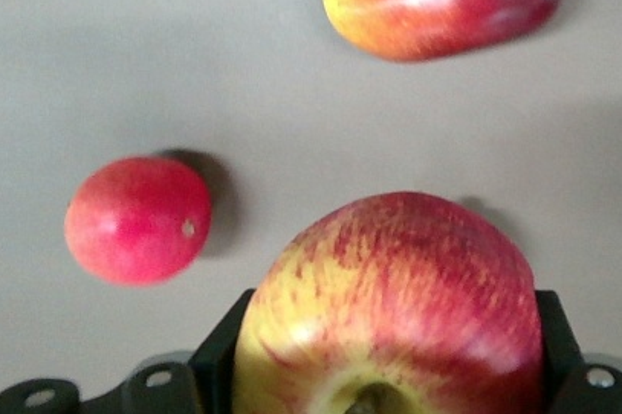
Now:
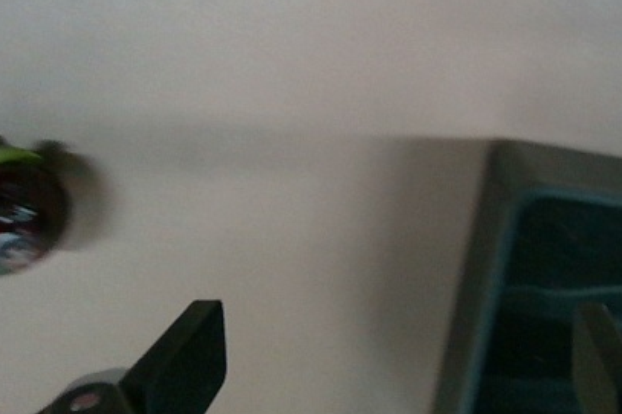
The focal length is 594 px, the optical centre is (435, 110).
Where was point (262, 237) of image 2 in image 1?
out of view
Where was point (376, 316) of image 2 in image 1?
out of view
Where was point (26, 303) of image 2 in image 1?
hidden
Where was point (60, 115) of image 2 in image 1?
[482, 170]
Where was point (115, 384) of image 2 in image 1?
on the gripper
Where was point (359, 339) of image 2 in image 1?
out of view
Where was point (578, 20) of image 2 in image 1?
out of view
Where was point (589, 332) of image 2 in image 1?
on the gripper
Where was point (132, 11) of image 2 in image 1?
[552, 67]
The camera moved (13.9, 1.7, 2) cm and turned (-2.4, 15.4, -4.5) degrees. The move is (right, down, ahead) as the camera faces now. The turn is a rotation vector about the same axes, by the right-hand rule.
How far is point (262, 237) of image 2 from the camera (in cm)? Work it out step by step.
In image 1: out of view, so can't triangulate
Depth by eye ≈ 35.0 cm
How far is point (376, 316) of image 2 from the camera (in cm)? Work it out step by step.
In image 1: out of view, so can't triangulate
Depth by eye ≈ 36.8 cm
